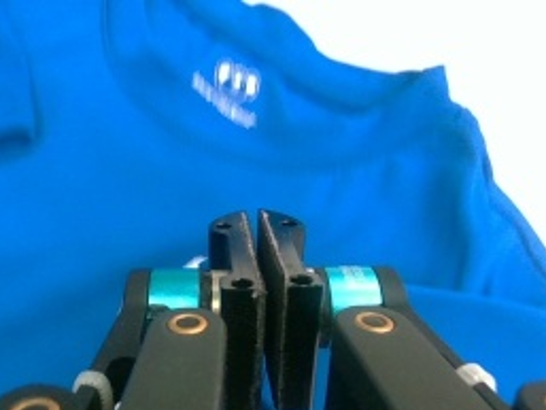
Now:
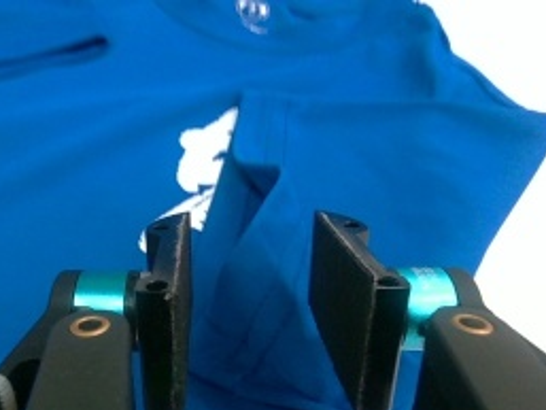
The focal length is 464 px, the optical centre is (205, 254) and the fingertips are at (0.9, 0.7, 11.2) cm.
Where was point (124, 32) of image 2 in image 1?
[61, 114]
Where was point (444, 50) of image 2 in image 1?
[485, 186]
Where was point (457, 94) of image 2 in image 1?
[499, 267]
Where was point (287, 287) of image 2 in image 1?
out of view
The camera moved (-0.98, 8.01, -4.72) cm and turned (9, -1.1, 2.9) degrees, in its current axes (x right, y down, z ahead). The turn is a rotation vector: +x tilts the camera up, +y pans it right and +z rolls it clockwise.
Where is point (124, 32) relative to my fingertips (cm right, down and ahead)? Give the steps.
In image 1: (61, 114)
Lens distortion: small
Without the rotation = (61, 114) rotated by (-9, 1.1, -2.9) degrees = (70, 198)
Parallax in y = 198 - 32 = 166 px
Pixels from centre = 198 - 254 = -56 px
Depth = (focal length * move down - pixels from centre * move ahead) / parallax = (464 * 8.01 - (-56) * (-4.72)) / 166 = (3716.64 - 264.32) / 166 = 3452.32 / 166 = 20.8 cm
Right of the camera = (x - centre x) * depth / focal length = (124 - 205) * 20.8 / 464 = -3.6 cm
Down from the camera = (y - centre y) * depth / focal length = (32 - 254) * 20.8 / 464 = -10.0 cm
From the fingertips = (right, down, depth) - fingertips = (-3.6, -10.0, 20.8) - (0.9, 0.7, 11.2) = (-4.5, -10.7, 9.6) cm
Between the fingers? no
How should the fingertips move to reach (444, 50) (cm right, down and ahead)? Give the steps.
In image 1: (485, 186)
Lens distortion: small
Without the rotation = (485, 186) rotated by (-9, 1.1, -2.9) degrees = (492, 245)
Parallax in y = 245 - 50 = 195 px
Pixels from centre = 245 - 254 = -9 px
Depth = (focal length * move down - pixels from centre * move ahead) / parallax = (464 * 8.01 - (-9) * (-4.72)) / 195 = (3716.64 - 42.48) / 195 = 3674.16 / 195 = 18.8 cm
Right of the camera: about 9.8 cm
Down from the camera: about -8.4 cm
From the fingertips = (right, down, depth) - fingertips = (9.8, -8.4, 18.8) - (0.9, 0.7, 11.2) = (8.9, -9.1, 7.6) cm
Between the fingers? no
